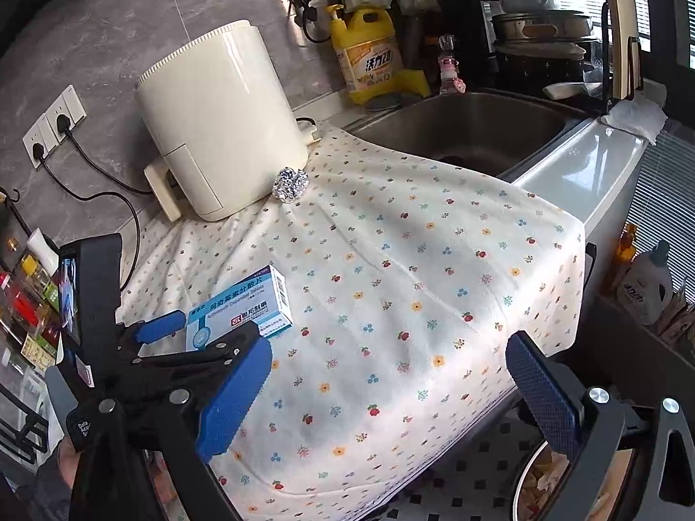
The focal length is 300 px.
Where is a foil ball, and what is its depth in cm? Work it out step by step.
Pixel: (289, 187)
Edges: (281, 200), (298, 170)
Span in the image = √((298 - 281)² + (200 - 170)²) = 34 px
True span ≈ 4.3 cm
Distance = focal length × true span / span in the image = 300 × 4.3 / 34 = 37.9 cm
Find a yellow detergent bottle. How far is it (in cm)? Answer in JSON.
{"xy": [364, 45], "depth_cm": 51.0}
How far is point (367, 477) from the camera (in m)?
0.189
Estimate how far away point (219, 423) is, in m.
0.064
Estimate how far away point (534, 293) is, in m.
0.205
